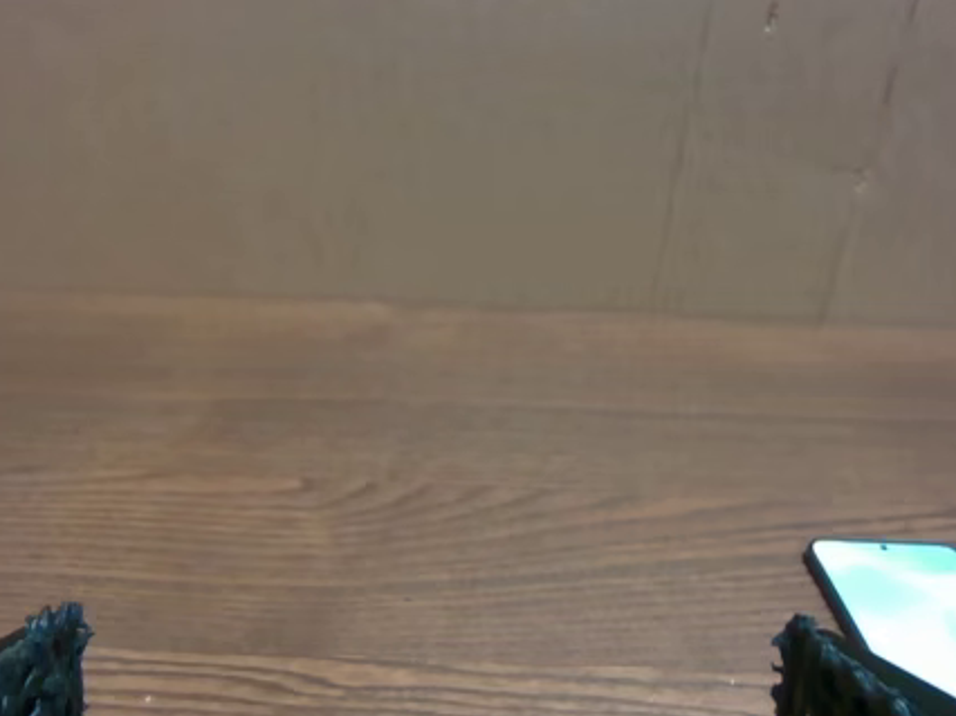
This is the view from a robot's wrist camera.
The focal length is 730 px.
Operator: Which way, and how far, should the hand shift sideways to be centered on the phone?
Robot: 214 mm right
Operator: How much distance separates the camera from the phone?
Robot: 322 mm
